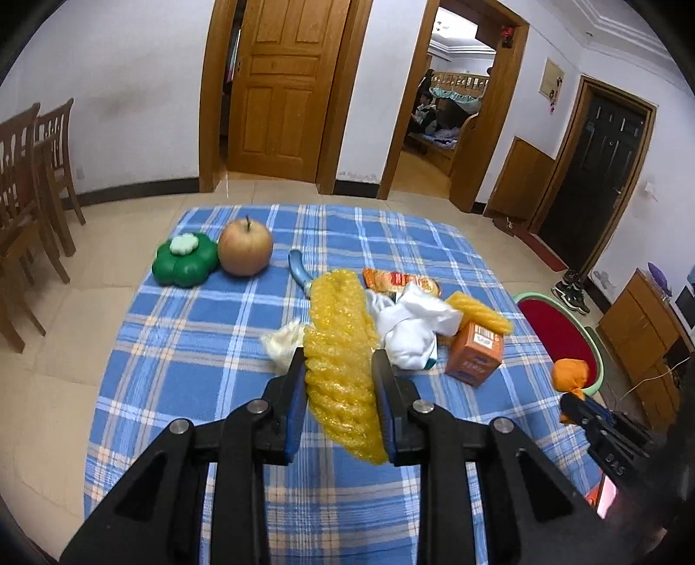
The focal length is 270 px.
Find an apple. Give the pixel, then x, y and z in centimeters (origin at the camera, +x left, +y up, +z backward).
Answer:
(246, 252), at (10.8, 3.9, -28.1)

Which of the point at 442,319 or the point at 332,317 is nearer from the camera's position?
the point at 332,317

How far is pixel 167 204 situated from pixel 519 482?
1.99m

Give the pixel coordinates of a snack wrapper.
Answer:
(400, 280)

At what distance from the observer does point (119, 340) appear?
0.20m

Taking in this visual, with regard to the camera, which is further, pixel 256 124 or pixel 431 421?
pixel 256 124

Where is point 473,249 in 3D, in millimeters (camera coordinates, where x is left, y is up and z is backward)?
(-257, 76, -483)

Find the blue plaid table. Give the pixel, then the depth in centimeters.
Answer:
[183,391], 18.8 centimeters

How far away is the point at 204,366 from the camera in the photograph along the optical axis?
0.21 meters

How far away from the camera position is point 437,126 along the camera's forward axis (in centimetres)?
379.6

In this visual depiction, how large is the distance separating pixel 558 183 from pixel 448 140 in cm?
198.4

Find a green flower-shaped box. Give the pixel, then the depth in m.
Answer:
(185, 259), 0.274 m

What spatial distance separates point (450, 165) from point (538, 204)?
53.81 inches

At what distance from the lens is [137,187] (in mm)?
1419

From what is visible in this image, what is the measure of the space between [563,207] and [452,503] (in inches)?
125.90

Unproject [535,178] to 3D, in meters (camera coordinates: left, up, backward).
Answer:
(-1.958, 1.112, -2.044)

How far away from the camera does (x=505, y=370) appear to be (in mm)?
271

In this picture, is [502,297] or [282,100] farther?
[282,100]

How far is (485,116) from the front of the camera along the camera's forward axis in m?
1.75

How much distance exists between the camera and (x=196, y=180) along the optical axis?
1557 millimetres

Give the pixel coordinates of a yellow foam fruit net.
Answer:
(341, 343)

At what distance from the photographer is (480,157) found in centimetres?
196.9
